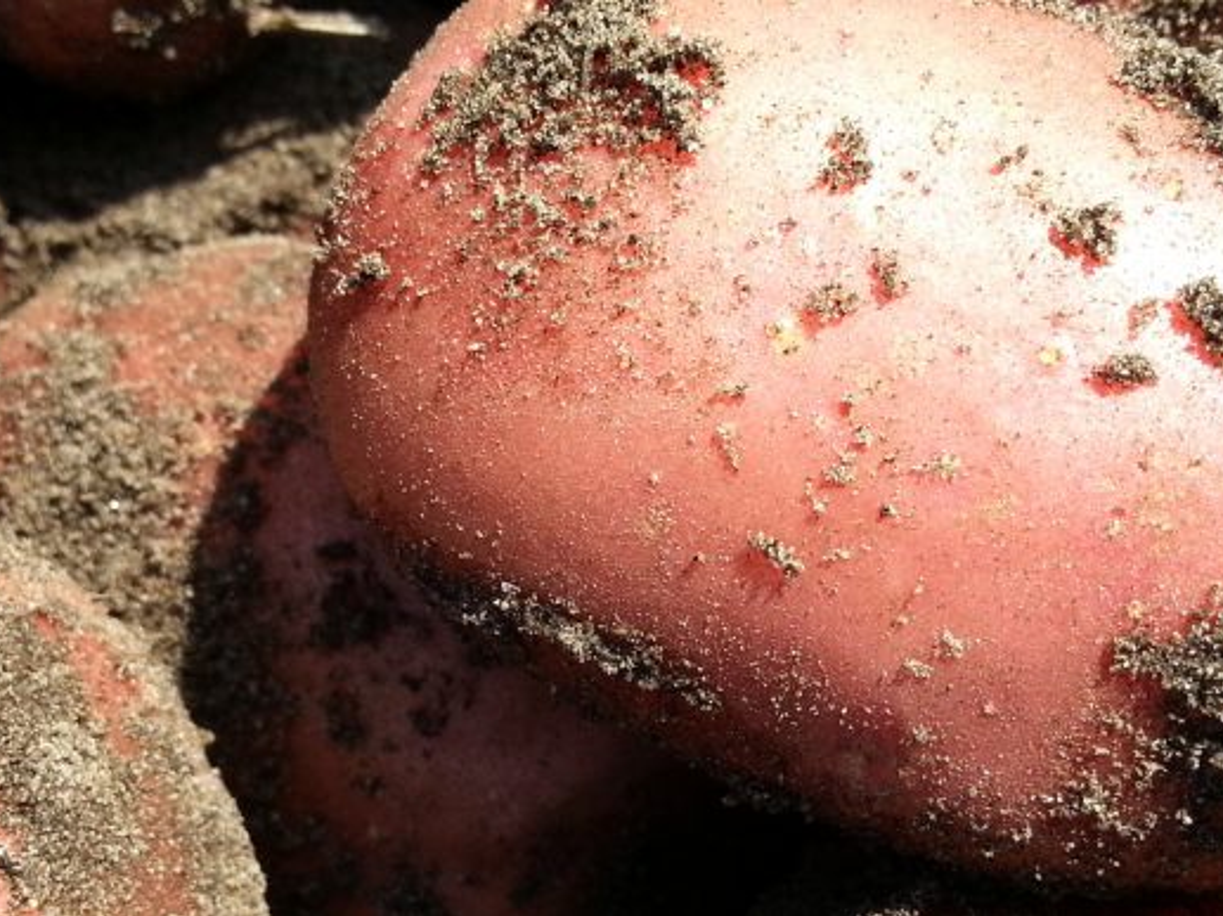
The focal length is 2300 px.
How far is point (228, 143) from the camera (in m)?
0.272
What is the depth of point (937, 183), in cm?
18.1
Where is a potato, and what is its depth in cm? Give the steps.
Position in the image: (124, 413)
Edges: (24, 536), (261, 237)
Span in the image = sqrt((261 - 24)**2 + (536 - 237)**2) = 382 px
Actual span ~ 3.9 cm
Distance from the camera = focal length * actual span / span in the image = 2300 * 3.9 / 382 = 23.5 cm
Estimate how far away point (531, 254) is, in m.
0.188
